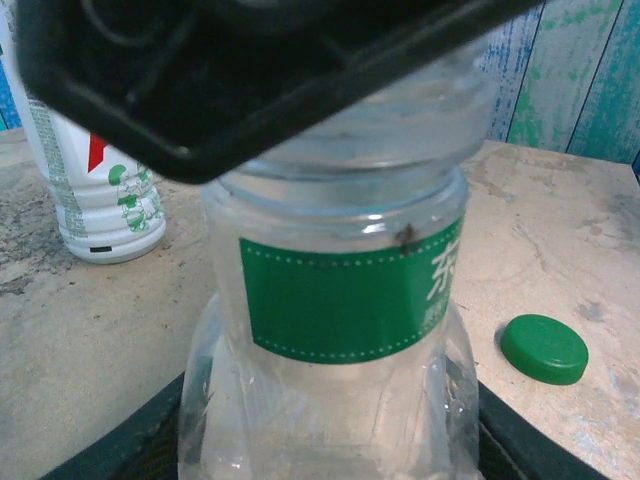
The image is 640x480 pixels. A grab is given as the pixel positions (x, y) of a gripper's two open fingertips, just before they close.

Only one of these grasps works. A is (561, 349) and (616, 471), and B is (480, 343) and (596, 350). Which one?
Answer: B

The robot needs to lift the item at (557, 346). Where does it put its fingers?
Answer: [[484, 323], [608, 384]]

